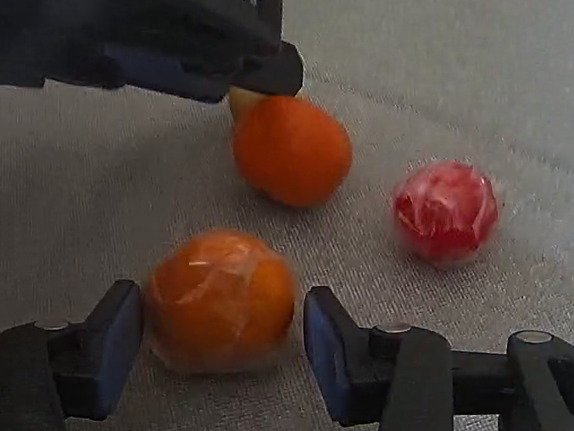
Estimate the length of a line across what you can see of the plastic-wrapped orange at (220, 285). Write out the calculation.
Physical size ≈ 3.7 cm
Edges: (220, 229), (220, 372)
Size in the image = 372 − 229 = 143 px
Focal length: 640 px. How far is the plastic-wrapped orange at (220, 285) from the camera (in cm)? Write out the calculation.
Distance = focal length × physical size ÷ size in the image = 640 × 3.7 ÷ 143 = 16.6 cm
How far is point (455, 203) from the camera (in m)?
0.176
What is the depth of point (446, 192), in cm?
17.8
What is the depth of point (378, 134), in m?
0.232
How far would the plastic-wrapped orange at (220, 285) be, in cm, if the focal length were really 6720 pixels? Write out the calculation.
Distance = focal length × physical size ÷ size in the image = 6720 × 3.7 ÷ 143 = 173.9 cm
